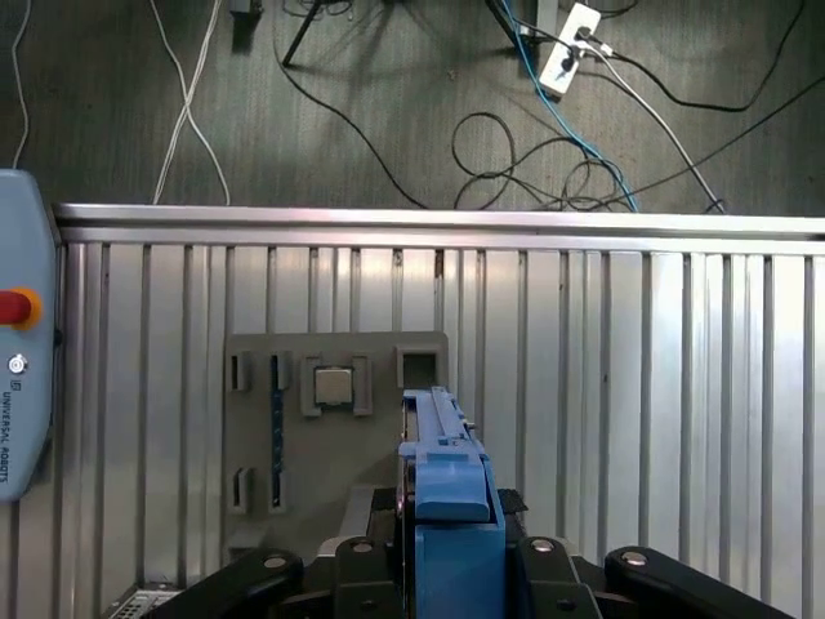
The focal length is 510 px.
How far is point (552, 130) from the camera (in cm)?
134.1
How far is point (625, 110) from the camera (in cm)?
134.6
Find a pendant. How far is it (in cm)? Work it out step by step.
Position in the image: (23, 387)
Endpoints: (29, 173), (29, 485)
Apparent size = 485 - 173 = 312 px
Physical size ≈ 28.0 cm
Depth = focal length * physical size / apparent size = 510 * 28.0 / 312 = 45.8 cm
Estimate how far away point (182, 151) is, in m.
1.33
